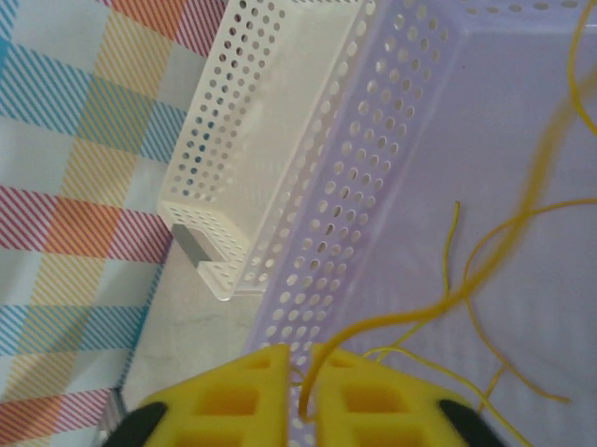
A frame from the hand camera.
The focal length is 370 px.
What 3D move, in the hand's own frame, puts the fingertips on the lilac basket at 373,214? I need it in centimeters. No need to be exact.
6 cm right, 5 cm down and 20 cm forward
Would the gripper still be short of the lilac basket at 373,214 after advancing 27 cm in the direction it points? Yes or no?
no
